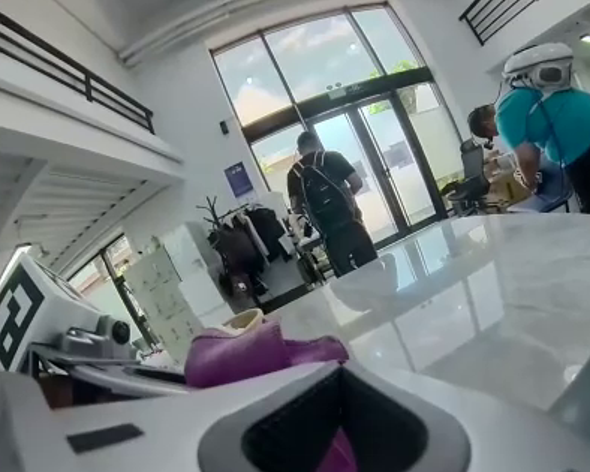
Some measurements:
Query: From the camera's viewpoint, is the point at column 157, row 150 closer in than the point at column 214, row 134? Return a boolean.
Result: True
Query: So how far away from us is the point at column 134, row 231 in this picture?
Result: About 3.55 m.
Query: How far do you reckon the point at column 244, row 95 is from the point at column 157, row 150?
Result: About 1.71 m.
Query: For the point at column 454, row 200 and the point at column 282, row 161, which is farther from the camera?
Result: The point at column 282, row 161.
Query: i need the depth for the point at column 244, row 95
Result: About 3.61 m.
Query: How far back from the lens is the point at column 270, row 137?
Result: About 3.66 m.
